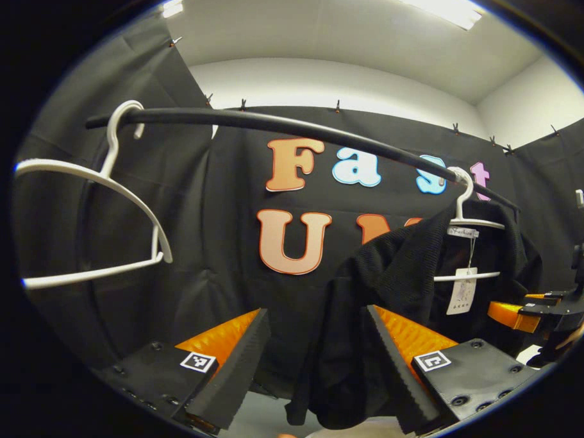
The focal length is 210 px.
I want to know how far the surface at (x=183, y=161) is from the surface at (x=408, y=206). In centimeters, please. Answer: I get 105.2 centimetres.
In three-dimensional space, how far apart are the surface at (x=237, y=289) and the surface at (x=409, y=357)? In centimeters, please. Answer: It comes to 97.0 centimetres.
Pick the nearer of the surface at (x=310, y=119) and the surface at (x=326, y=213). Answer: That would be the surface at (x=326, y=213).
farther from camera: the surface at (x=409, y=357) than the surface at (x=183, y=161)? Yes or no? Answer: No.
